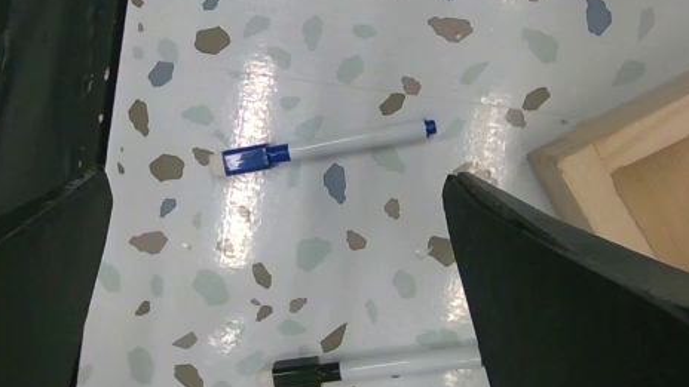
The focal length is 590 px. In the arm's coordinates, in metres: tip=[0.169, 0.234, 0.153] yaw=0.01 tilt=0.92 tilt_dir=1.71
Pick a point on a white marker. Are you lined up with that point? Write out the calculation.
White marker: at (299, 374)
Going straight down, the gripper lands at: (325, 162)
Offset right in the picture ≈ -0.012 m
Offset up in the picture ≈ -0.102 m
Picture right, in the arm's axes = (cos(yaw), sin(yaw)) = (cos(0.01), sin(0.01)) = (1.000, 0.010)
Picture up, in the arm's axes = (-sin(yaw), cos(yaw)) = (-0.010, 1.000)
Move = offset right * picture right + offset up * picture up = -0.012 * (1.000, 0.010) + (-0.102) * (-0.010, 1.000) = (-0.011, -0.102) m
Goal = tip + move = (0.169, 0.234) + (-0.011, -0.102) = (0.158, 0.132) m
Length of the move = sqrt((-0.011)^2 + (-0.102)^2) = 0.103 m
Lined up (within 0.02 m)? 0.103 >= 0.02, so no
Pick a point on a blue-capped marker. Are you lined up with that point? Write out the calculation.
Blue-capped marker: at (253, 159)
Going straight down, the gripper lands at: (325, 162)
Offset right in the picture ≈ -0.035 m
Offset up in the picture ≈ 0.001 m
Picture right, in the arm's axes = (cos(yaw), sin(yaw)) = (cos(0.01), sin(0.01)) = (1.000, 0.010)
Picture up, in the arm's axes = (-sin(yaw), cos(yaw)) = (-0.010, 1.000)
Move = offset right * picture right + offset up * picture up = -0.035 * (1.000, 0.010) + 0.001 * (-0.010, 1.000) = (-0.035, 0.001) m
Goal = tip + move = (0.169, 0.234) + (-0.035, 0.001) = (0.134, 0.235) m
Length of the move = sqrt((-0.035)^2 + 0.001^2) = 0.035 m
Lined up (within 0.02 m)? 0.035 >= 0.02, so no
